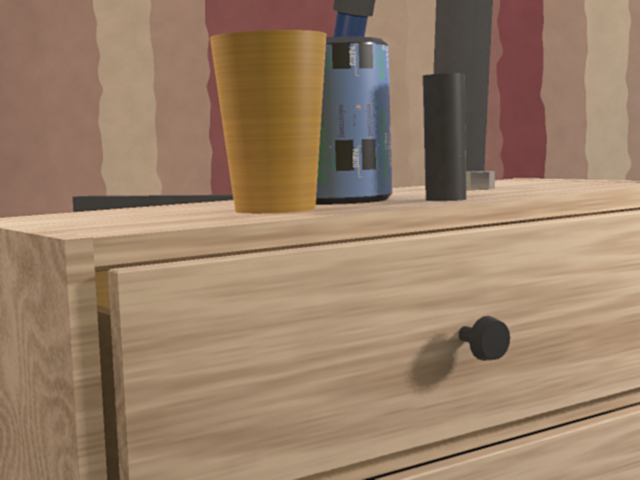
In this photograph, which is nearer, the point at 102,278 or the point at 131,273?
the point at 131,273

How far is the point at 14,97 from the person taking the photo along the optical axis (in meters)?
3.06

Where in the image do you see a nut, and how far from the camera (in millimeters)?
(480, 180), 771 millimeters

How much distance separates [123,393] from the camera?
500 millimetres

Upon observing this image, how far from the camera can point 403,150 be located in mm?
3446

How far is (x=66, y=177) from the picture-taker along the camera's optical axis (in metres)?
3.13

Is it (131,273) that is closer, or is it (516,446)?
(131,273)

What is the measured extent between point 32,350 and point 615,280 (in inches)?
15.79

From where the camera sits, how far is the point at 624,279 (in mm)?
714

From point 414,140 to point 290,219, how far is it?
9.608ft

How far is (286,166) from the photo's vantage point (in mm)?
608

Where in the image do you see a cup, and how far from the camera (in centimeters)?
[271,116], 60.0 centimeters

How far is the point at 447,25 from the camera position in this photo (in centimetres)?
110.0

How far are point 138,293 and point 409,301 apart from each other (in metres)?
0.18

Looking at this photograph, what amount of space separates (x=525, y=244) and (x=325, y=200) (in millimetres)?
134

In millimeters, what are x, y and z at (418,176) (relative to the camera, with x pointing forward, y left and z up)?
(3471, -341, 220)

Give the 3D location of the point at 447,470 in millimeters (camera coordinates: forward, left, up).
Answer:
(628, -80, -144)

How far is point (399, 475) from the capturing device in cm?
61.5

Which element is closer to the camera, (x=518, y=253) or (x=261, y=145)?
(x=261, y=145)
